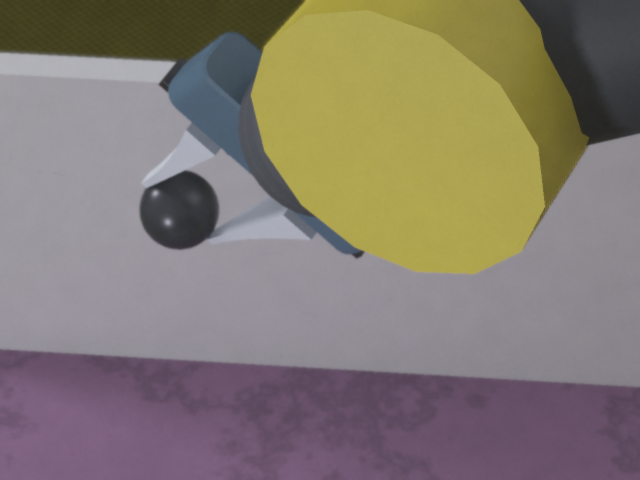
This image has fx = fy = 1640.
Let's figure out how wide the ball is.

3.9 centimetres

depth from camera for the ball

79.2 centimetres

